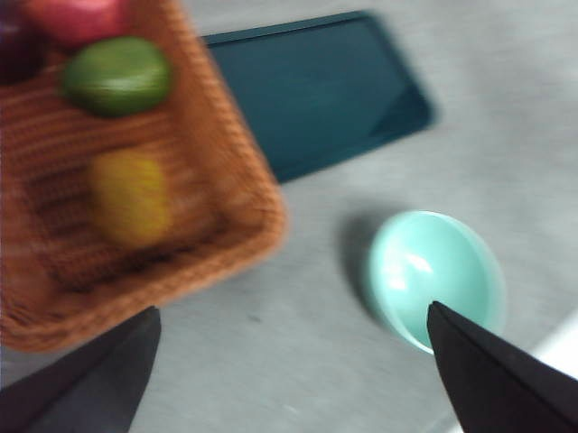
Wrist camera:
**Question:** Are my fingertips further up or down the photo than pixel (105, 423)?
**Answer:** Up.

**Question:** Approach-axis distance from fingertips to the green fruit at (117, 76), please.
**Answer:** 211 millimetres.

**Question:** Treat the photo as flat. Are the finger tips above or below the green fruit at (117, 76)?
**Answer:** Below.

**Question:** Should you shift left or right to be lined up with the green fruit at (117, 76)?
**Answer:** Left.

